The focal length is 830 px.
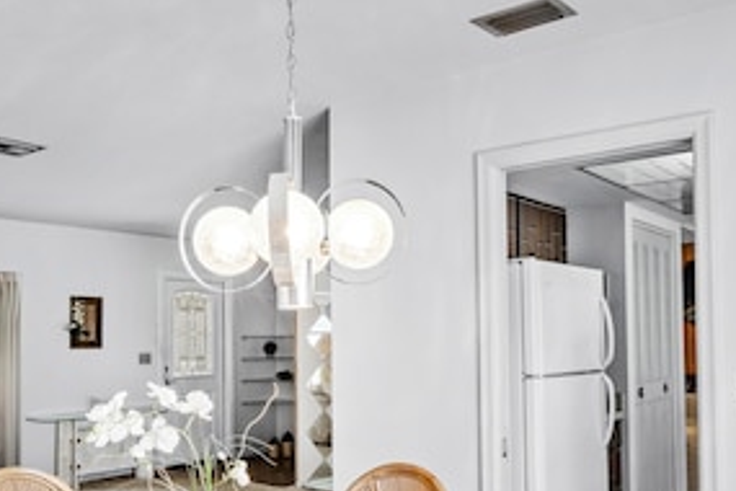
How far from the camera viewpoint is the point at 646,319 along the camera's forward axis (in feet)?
16.3

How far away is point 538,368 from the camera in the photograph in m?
3.45

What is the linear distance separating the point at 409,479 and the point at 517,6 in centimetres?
160

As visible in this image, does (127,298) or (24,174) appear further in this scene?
(127,298)

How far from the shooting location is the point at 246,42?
3.20 meters

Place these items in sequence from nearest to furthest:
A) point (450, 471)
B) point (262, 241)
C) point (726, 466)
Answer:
point (262, 241)
point (726, 466)
point (450, 471)

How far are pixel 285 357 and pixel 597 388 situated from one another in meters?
5.58

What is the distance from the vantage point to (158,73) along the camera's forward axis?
3.54 meters

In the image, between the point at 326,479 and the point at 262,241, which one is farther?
the point at 326,479

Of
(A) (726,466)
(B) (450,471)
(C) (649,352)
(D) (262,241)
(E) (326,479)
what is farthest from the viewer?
(C) (649,352)

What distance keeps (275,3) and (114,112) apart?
5.12ft

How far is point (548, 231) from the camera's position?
4.86 m

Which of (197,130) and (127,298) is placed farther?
(127,298)

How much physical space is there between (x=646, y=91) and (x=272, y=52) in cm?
141

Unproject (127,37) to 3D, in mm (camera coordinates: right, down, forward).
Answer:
(-899, -766, 3124)

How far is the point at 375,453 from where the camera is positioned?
3.51m

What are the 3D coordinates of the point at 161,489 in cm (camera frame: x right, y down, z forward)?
(-184, 218, 713)

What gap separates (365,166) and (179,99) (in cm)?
96

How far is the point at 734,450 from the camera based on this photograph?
8.79 feet

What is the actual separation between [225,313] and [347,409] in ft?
17.7

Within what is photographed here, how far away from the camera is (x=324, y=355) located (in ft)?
15.2

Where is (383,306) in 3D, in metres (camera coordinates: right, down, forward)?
(0.06, 0.27, 3.55)

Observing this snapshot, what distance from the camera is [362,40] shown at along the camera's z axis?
10.3 feet
